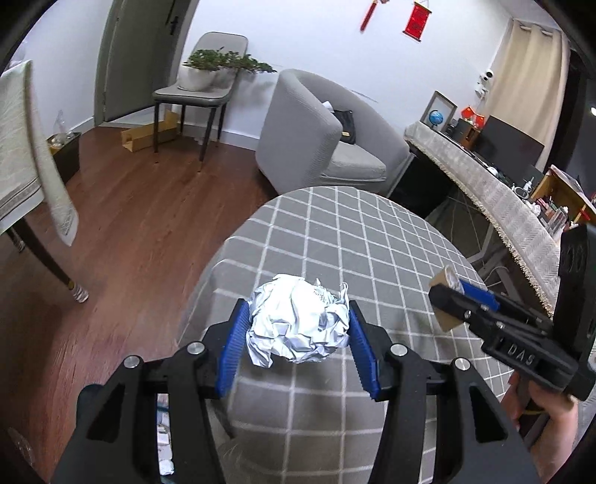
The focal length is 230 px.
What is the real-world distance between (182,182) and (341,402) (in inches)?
47.31

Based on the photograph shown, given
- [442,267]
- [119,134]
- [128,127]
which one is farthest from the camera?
[128,127]

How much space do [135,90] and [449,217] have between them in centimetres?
305.7

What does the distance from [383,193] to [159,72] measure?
100.46 inches

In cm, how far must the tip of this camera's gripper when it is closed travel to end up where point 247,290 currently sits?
6.7

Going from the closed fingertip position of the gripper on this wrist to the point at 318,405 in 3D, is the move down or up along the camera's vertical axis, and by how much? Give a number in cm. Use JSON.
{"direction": "down", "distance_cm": 7.9}

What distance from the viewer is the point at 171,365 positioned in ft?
0.21

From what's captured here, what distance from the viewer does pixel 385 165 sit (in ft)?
3.88

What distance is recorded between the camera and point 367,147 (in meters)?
1.23

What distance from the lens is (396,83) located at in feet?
3.84

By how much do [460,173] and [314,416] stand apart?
4.228 feet

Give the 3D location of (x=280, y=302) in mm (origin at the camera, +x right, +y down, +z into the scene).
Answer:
(-8, 29, 116)

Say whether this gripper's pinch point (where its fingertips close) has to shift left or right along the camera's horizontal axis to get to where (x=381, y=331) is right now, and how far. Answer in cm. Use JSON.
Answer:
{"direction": "right", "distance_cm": 3.8}

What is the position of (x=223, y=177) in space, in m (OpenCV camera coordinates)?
(-0.407, -0.387, 1.202)

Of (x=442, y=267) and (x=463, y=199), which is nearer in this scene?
(x=442, y=267)

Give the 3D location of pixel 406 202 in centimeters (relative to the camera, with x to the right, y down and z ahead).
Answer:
(83.2, -33.2, 155.5)

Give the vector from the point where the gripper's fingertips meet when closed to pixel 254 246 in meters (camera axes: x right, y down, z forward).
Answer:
(-0.040, -0.035, 0.089)

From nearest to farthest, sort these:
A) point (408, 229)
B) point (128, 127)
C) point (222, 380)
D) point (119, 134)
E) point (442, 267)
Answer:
1. point (222, 380)
2. point (442, 267)
3. point (408, 229)
4. point (119, 134)
5. point (128, 127)

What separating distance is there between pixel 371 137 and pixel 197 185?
3.358 ft

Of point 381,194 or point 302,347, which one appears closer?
point 302,347

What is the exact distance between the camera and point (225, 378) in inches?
2.73

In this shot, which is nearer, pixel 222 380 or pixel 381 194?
pixel 222 380

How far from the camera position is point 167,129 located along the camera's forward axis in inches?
48.31

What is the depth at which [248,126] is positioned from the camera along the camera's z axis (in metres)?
1.44

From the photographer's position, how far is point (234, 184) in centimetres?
119.1

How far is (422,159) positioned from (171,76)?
6.131 feet

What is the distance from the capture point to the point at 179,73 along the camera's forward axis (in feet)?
2.84
